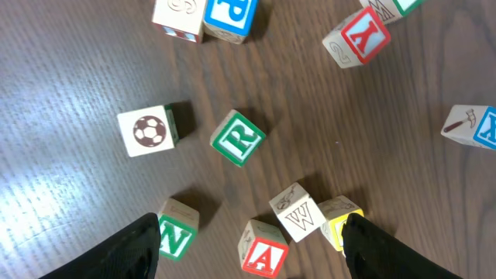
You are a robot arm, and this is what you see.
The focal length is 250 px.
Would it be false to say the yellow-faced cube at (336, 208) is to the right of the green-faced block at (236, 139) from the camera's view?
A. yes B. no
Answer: B. no
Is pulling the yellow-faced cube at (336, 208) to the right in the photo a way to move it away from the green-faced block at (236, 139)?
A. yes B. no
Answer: A. yes
